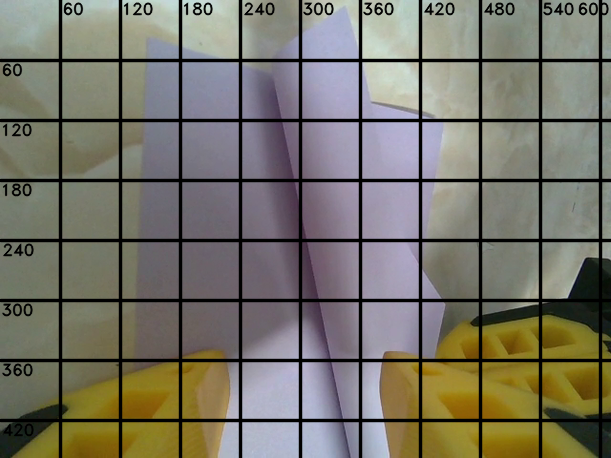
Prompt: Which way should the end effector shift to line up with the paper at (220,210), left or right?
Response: left

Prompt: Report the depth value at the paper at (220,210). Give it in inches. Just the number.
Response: 3.4

